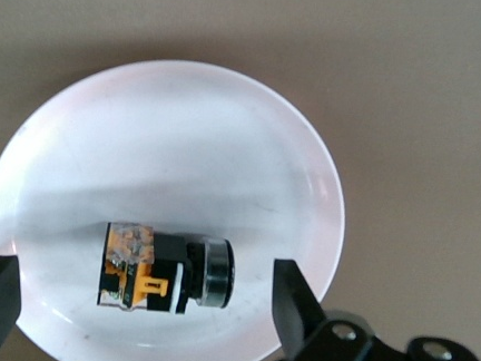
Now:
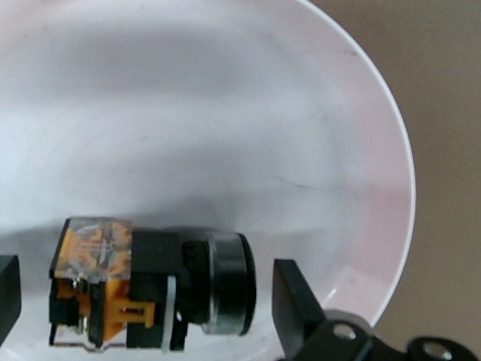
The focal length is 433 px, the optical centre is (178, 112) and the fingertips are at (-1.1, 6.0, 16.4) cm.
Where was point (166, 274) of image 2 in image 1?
[177, 261]
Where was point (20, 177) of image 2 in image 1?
[79, 192]
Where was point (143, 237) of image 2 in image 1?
[160, 238]
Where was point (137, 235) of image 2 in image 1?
[156, 236]
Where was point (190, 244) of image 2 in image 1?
[192, 245]
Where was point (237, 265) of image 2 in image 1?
[223, 260]
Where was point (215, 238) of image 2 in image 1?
[209, 242]
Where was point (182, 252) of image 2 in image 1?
[186, 249]
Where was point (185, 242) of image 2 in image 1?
[188, 243]
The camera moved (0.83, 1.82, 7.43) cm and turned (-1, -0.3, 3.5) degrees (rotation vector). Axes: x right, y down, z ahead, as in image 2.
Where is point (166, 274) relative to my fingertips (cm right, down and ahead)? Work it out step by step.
Match in image 1: (177, 261)
Lens distortion: small
Without the rotation = (177, 261) rotated by (1, 0.3, -3.5) degrees = (188, 252)
Disparity in x = 188 - 166 = 22 px
Pixels from centre = 188 - 178 = 10 px
Depth = (focal length × move right - pixels from centre × move ahead) / disparity = (433 × 0.83 - 10 × 7.43) / 22 = (359.39 - 74.3) / 22 = 285.09 / 22 = 13.0 cm
Right of the camera = (x - centre x) × depth / focal length = (166 - 178) × 13.0 / 433 = -0.4 cm
Down from the camera = (y - centre y) × depth / focal length = (274 - 112) × 13.0 / 433 = 4.9 cm
From the fingertips = (right, down, depth) - fingertips = (-0.4, 4.9, 13.0) - (-1.1, 6.0, 16.4) = (0.7, -1.1, -3.4) cm
Would closing now pinch that exact spot? maybe
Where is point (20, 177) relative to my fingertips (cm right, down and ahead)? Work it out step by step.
Match in image 1: (79, 192)
Lens distortion: small
Without the rotation = (79, 192) rotated by (1, 0.3, -3.5) degrees = (87, 190)
Disparity in x = 87 - 20 = 67 px
Pixels from centre = 87 - 178 = -91 px
Depth = (focal length × move right - pixels from centre × move ahead) / disparity = (433 × 0.83 - (-91) × 7.43) / 67 = (359.39 - (-676.13)) / 67 = 1035.52 / 67 = 15.5 cm
Right of the camera = (x - centre x) × depth / focal length = (20 - 178) × 15.5 / 433 = -5.7 cm
Down from the camera = (y - centre y) × depth / focal length = (177 - 112) × 15.5 / 433 = 2.3 cm
From the fingertips = (right, down, depth) - fingertips = (-5.7, 2.3, 15.5) - (-1.1, 6.0, 16.4) = (-4.6, -3.7, -0.9) cm
Would closing now pinch that exact spot? no
